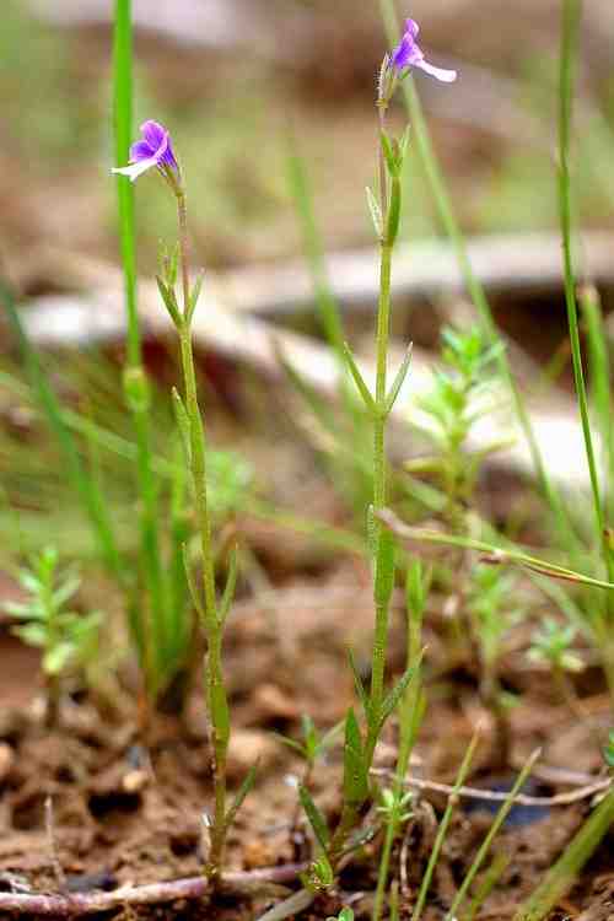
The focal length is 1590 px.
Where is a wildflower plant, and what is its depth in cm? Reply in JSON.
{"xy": [375, 529], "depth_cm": 23.2}
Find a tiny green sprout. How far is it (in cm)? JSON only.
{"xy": [458, 415], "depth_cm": 27.6}
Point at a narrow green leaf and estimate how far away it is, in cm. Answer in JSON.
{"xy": [354, 764], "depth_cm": 23.7}
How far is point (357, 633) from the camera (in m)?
0.347
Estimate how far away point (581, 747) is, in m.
0.295
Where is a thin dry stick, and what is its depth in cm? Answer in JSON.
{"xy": [501, 797], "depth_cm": 25.0}
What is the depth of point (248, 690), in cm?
32.5
